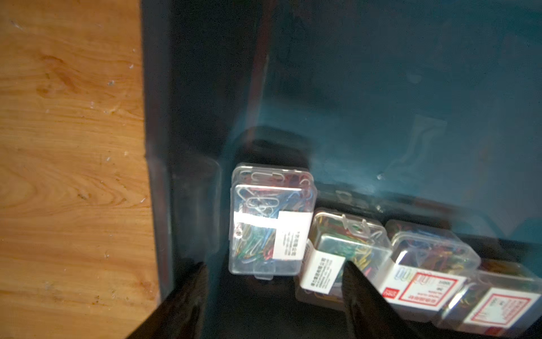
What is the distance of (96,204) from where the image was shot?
15.2cm

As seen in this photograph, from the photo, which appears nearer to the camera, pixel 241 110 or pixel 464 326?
pixel 241 110

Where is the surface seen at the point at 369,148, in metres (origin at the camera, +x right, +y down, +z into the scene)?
(0.062, -0.010, 0.123)

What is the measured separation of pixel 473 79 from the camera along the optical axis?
106 mm

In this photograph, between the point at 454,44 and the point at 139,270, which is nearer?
the point at 454,44

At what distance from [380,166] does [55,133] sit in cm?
22.6

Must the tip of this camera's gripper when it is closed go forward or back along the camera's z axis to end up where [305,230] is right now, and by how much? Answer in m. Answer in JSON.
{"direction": "forward", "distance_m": 0.022}

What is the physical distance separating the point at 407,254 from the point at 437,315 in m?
0.068

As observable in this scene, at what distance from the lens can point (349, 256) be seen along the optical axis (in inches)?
4.93

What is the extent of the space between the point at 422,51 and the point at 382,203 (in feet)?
0.297

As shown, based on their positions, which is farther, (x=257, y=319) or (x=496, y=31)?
(x=257, y=319)

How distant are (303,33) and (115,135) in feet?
0.452

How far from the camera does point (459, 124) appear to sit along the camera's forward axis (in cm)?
11.5

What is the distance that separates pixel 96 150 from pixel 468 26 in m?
0.238

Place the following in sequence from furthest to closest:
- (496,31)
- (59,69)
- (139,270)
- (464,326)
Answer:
(139,270)
(464,326)
(59,69)
(496,31)

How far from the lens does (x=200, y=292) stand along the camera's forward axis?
0.084m

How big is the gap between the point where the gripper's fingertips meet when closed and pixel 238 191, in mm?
45

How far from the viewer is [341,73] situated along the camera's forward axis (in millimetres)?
108

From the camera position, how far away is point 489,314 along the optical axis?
0.135m

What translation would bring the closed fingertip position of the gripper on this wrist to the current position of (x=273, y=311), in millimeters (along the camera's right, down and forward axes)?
(-1, 54, 48)

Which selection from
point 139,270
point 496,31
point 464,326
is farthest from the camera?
point 139,270

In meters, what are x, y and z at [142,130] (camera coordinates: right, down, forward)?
(-0.089, -0.021, 0.129)

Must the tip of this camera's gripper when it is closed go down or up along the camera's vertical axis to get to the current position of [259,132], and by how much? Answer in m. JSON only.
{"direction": "up", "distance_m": 0.069}

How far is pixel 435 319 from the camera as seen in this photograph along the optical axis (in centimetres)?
14.3

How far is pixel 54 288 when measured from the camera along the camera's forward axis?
0.624 ft

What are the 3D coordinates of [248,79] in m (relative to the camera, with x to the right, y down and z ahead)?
(-0.015, -0.047, 0.112)

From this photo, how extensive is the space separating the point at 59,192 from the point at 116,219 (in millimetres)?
46
